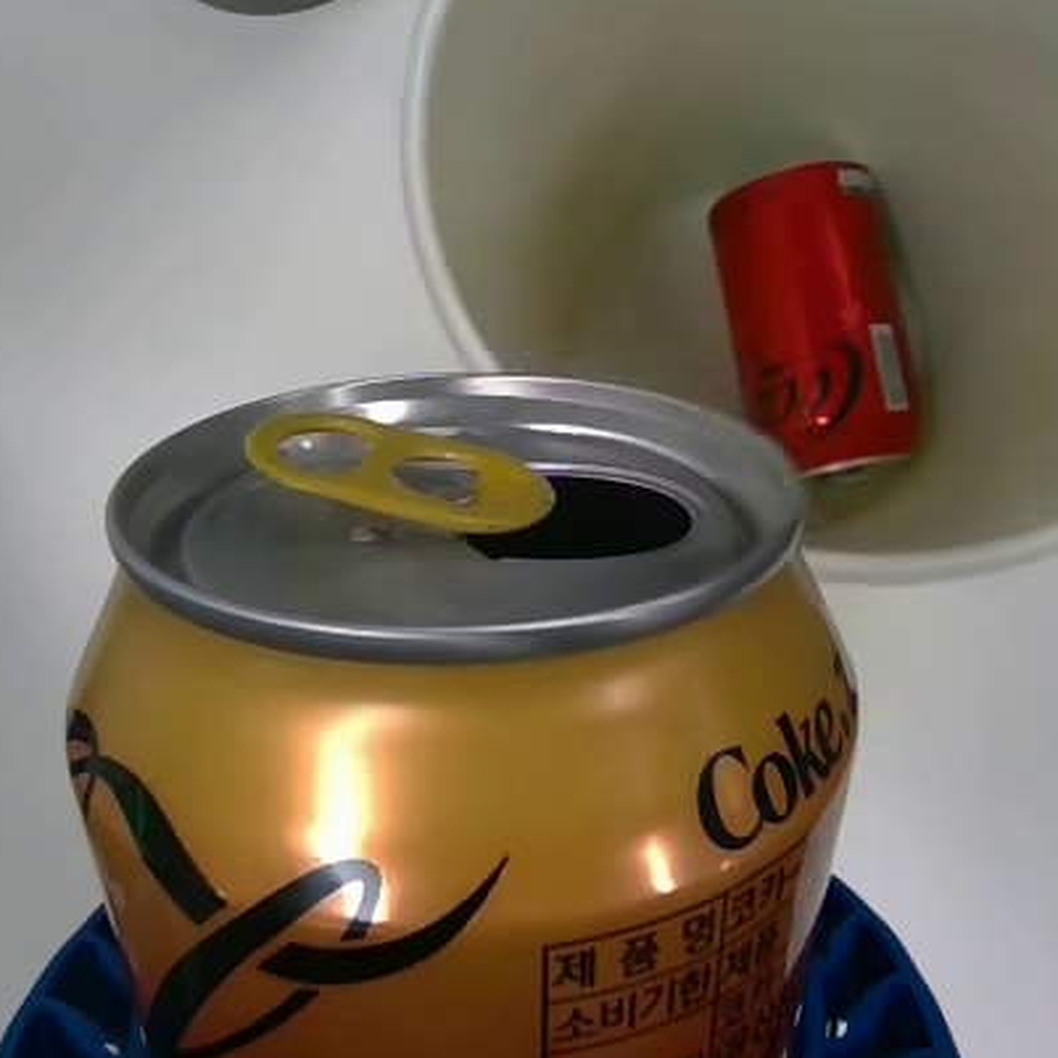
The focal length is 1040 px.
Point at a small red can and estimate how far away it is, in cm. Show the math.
Pixel: (819, 315)
Edge pixels: (787, 171), (847, 471)
Size in the image = sqrt((847 - 787)^2 + (471 - 171)^2) = 306 px
Actual size: about 11.6 cm
Distance from the camera = focal length * actual size / size in the image = 1040 * 11.6 / 306 = 39.4 cm
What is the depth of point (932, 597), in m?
0.458
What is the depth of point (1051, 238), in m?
0.337
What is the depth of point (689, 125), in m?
0.396
